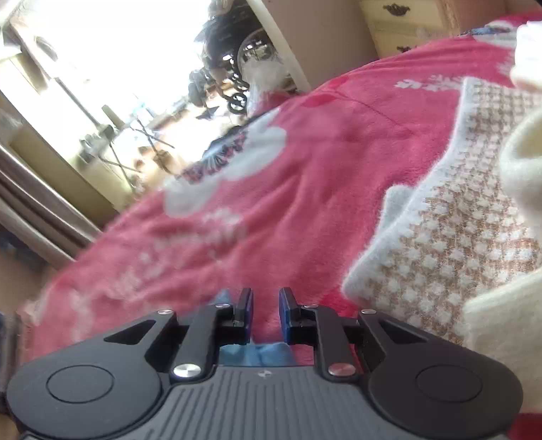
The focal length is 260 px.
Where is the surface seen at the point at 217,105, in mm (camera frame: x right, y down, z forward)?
(-406, -879, 1867)

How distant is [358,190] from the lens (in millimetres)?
219

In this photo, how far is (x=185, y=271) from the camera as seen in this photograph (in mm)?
254

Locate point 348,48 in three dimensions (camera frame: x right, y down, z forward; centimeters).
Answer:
(37.3, -82.6, 103.9)

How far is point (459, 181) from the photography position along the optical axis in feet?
0.482

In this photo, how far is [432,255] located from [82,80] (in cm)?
270.3

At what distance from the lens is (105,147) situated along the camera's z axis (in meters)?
1.487

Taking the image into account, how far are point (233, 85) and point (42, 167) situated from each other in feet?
4.643

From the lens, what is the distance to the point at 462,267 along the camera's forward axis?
11.3 centimetres

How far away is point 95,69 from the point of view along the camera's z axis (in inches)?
66.53

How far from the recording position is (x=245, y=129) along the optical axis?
38.0 cm

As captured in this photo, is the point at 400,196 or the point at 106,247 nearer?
the point at 400,196

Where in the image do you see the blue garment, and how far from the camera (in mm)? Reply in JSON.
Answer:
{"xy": [267, 353], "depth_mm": 148}

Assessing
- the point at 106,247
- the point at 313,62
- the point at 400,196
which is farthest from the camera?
the point at 313,62

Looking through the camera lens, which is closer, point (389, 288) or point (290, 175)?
point (389, 288)

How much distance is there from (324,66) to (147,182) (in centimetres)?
150.3

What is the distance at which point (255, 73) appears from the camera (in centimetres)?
136.2

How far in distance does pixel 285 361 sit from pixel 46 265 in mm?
1608
